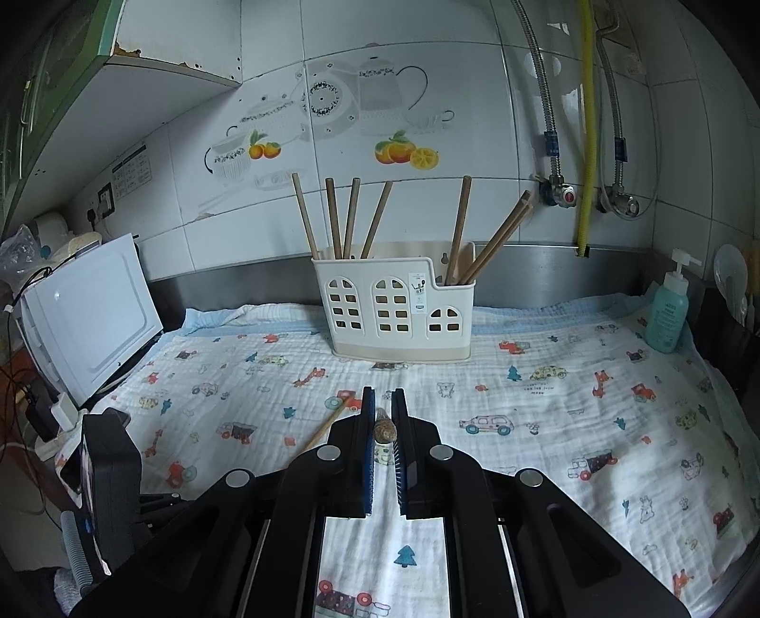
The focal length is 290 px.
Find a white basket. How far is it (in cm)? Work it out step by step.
Position in the image: (386, 316)
Endpoints: (323, 303), (473, 300)
Span in the image = √((473 − 323)² + (303 − 300)²) = 150 px
Real span ≈ 18.8 cm
Distance from the camera = focal length × real span / span in the image = 290 × 18.8 / 150 = 36.3 cm
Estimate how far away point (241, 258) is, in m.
0.53
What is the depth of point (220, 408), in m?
0.33
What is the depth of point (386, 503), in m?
0.21
